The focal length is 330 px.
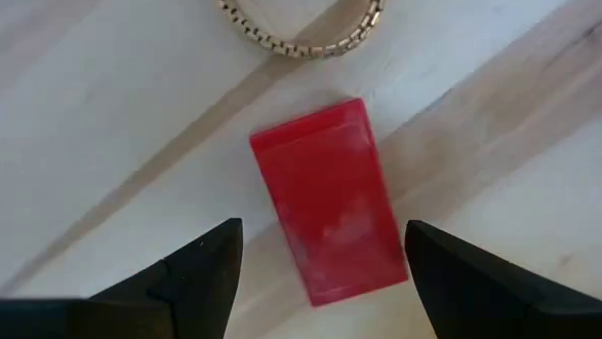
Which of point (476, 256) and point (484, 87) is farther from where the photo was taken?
point (484, 87)

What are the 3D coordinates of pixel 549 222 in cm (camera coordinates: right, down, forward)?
(9.2, 2.0, 12.5)

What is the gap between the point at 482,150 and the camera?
0.116m

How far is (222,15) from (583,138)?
0.128m

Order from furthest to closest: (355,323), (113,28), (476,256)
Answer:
(355,323) > (113,28) > (476,256)

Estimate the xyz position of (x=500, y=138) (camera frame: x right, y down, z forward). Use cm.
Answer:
(6.9, -1.1, 11.6)

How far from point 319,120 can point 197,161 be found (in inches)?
1.69

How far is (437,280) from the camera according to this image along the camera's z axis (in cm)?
8.7

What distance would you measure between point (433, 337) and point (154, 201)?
120 mm

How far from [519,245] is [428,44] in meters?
0.082

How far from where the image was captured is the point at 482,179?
0.119 metres

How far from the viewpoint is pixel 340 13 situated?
0.334 ft

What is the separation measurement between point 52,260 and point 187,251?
7.3cm

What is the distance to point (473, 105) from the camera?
0.368 feet

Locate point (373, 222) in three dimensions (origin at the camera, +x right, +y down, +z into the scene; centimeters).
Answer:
(2.3, 1.7, 10.8)

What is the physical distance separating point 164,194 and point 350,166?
63 millimetres

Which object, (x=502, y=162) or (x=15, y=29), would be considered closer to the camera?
(x=15, y=29)

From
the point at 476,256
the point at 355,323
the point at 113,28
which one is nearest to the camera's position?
the point at 476,256

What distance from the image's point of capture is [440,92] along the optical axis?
111 millimetres

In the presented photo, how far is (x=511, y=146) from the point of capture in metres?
0.117

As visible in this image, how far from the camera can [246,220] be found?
0.383 ft

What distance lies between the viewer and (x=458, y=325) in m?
0.078
